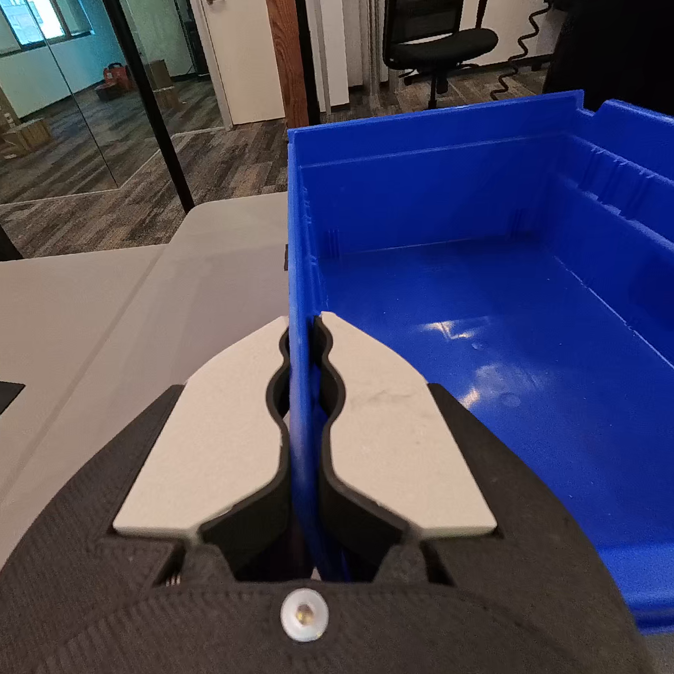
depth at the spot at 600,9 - 41.5 inches
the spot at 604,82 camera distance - 42.6 inches
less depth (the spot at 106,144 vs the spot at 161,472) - the spot at 161,472
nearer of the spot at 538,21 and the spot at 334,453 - the spot at 334,453
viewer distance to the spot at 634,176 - 9.7 inches
